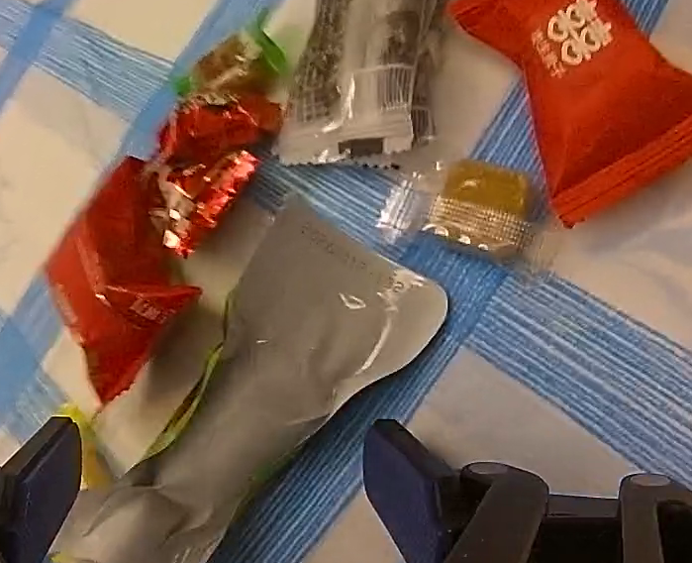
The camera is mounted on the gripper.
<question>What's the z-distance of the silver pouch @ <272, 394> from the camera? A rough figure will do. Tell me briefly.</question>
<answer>18 cm.</answer>
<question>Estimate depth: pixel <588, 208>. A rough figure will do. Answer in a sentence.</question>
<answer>Its depth is about 16 cm.</answer>
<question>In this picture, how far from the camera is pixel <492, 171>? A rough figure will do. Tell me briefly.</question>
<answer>About 17 cm from the camera.</answer>
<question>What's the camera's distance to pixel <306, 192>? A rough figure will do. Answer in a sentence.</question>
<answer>I'd estimate 21 cm.</answer>
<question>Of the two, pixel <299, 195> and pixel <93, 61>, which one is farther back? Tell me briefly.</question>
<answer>Pixel <93, 61>.</answer>
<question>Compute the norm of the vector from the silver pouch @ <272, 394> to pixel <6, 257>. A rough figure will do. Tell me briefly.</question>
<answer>Just about 15 cm.</answer>
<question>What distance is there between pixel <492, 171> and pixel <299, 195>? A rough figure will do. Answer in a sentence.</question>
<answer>I get 6 cm.</answer>
